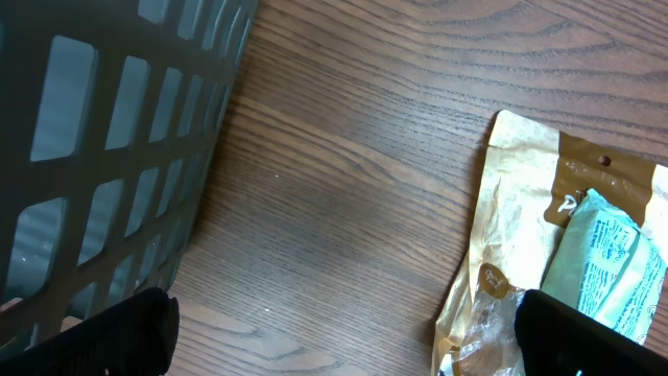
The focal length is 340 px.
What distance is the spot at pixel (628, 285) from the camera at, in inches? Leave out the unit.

7.7

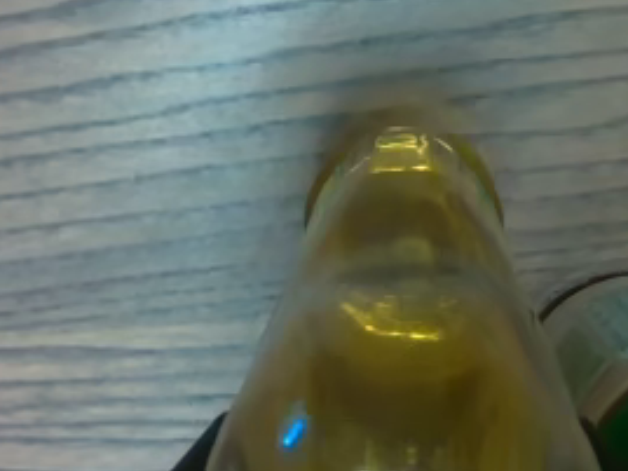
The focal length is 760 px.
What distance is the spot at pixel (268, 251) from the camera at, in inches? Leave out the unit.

8.2

